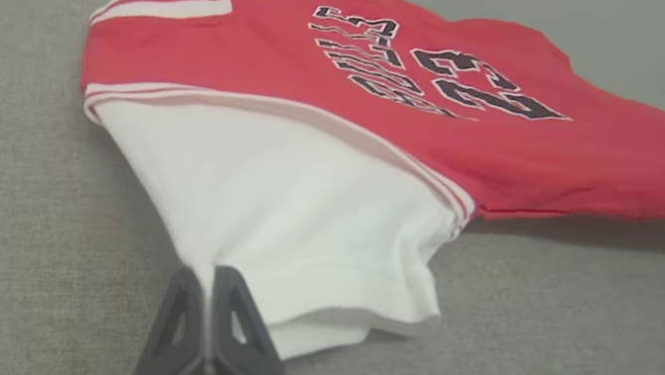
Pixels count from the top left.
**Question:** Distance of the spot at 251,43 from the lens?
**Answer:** Looks like 24 cm.

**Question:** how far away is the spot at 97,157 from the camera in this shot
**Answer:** Maybe 16 cm.

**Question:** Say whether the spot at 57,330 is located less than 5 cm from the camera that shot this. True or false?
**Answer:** false

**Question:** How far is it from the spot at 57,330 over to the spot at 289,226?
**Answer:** Roughly 8 cm in a straight line.

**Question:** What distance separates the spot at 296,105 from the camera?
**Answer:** Roughly 19 cm.

